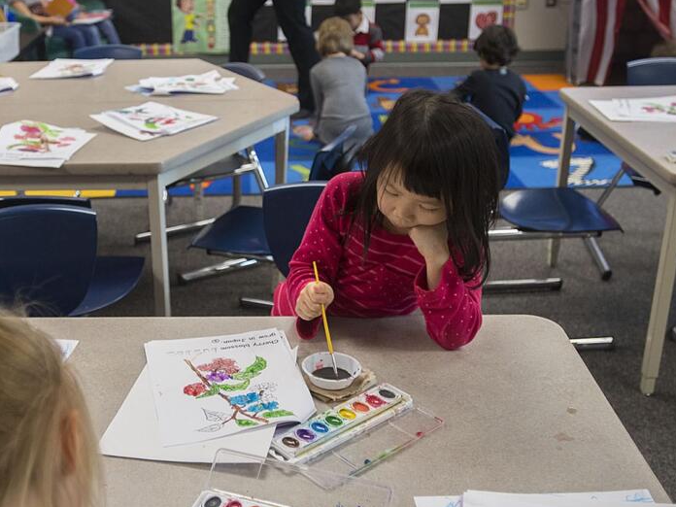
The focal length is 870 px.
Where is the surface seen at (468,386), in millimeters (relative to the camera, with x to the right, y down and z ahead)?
(186, 190, 1280)

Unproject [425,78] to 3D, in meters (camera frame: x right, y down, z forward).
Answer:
(0.57, -1.15, 5.73)

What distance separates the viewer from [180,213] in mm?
3671

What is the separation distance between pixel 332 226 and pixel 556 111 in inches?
145

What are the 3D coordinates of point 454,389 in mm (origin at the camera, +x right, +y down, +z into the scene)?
(164, 195, 1268)

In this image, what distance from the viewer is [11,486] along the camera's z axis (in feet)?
2.25

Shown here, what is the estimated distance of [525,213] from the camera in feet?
8.97

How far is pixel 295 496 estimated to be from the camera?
3.42 ft

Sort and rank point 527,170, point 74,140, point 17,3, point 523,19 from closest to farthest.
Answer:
point 74,140, point 527,170, point 17,3, point 523,19

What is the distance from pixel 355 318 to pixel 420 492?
45cm

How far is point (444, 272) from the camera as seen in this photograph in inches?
55.4

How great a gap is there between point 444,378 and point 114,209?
8.76 feet

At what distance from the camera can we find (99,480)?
818 mm

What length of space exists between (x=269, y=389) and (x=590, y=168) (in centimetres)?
319

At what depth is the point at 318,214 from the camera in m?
1.62

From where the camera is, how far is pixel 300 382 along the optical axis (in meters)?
1.26

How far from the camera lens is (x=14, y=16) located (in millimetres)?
4956

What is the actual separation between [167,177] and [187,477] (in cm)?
120

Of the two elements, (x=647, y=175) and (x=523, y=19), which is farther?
(x=523, y=19)

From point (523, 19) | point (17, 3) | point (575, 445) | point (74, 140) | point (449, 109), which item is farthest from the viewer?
point (523, 19)

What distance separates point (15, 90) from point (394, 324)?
1903 mm

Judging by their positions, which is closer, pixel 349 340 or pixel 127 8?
pixel 349 340

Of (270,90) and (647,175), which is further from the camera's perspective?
(270,90)
